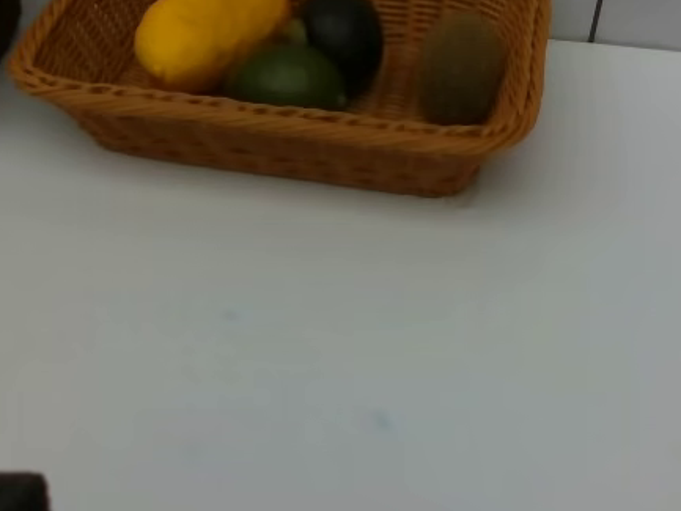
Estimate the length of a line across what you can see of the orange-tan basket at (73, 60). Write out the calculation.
Actual size ≈ 29.6 cm
Opposite edges: (29, 31), (541, 84)
Apparent size = sqrt((541 - 29)^2 + (84 - 31)^2) = 515 px
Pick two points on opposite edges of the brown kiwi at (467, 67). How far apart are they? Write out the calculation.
Actual size ≈ 5.0 cm
Opposite edges: (420, 67), (504, 67)
Apparent size = 504 - 420 = 84 px
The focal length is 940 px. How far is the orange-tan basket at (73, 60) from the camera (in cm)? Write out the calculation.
Distance = focal length * actual size / apparent size = 940 * 29.6 / 515 = 54.0 cm
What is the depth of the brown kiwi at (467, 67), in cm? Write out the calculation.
Distance = focal length * actual size / apparent size = 940 * 5.0 / 84 = 56.0 cm
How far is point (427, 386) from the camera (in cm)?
46.0
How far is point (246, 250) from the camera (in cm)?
52.3
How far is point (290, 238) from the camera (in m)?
0.53
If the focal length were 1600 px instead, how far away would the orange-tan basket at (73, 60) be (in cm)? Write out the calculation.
Distance = focal length * actual size / apparent size = 1600 * 29.6 / 515 = 92.0 cm
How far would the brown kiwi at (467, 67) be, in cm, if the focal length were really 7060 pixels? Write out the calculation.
Distance = focal length * actual size / apparent size = 7060 * 5.0 / 84 = 420.2 cm
